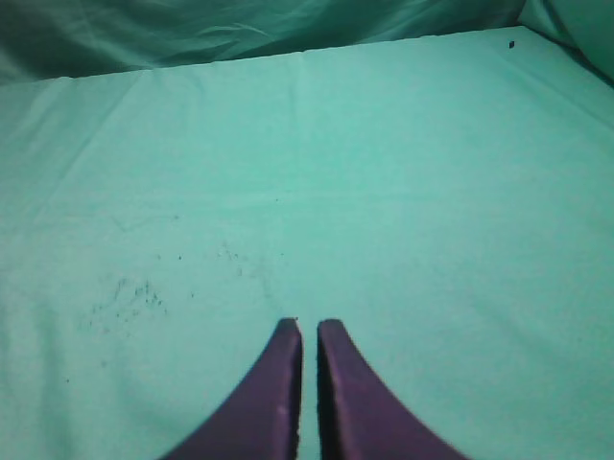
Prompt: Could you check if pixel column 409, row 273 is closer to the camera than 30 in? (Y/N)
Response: Y

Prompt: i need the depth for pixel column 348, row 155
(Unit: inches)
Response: 17.3

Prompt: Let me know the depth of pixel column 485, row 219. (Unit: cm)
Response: 34.5

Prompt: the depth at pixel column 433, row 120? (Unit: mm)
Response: 468

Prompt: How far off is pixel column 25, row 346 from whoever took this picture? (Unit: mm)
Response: 309

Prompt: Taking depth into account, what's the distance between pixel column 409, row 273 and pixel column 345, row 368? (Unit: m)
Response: 0.233

